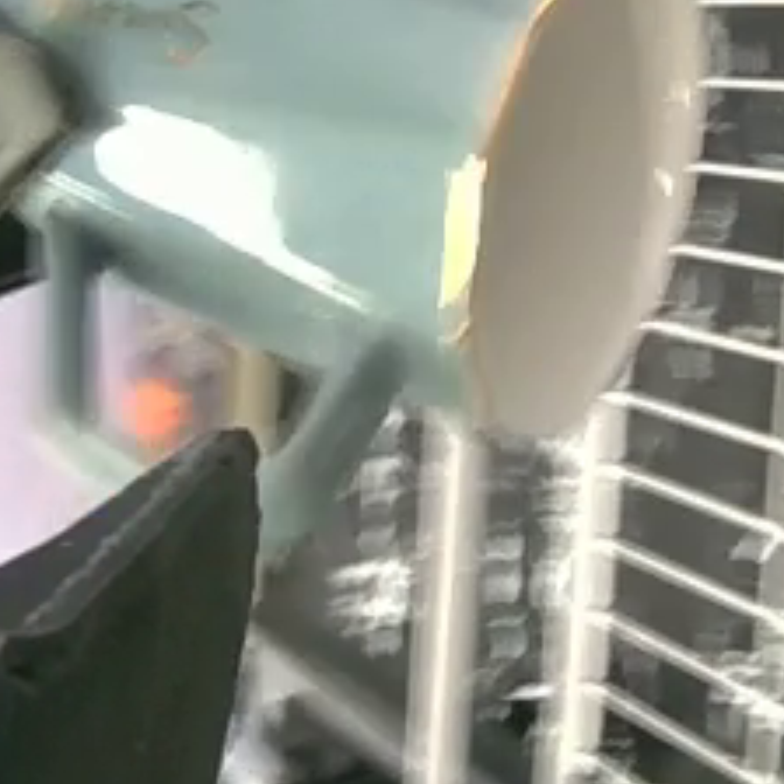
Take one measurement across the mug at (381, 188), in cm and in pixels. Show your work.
Physical span: about 11.2 cm
Edges: (42, 241), (699, 139)
Apparent span = sqrt((699 - 42)^2 + (241 - 139)^2) = 665 px
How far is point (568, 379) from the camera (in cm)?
22.0
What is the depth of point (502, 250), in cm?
19.2
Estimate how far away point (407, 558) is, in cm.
65.7
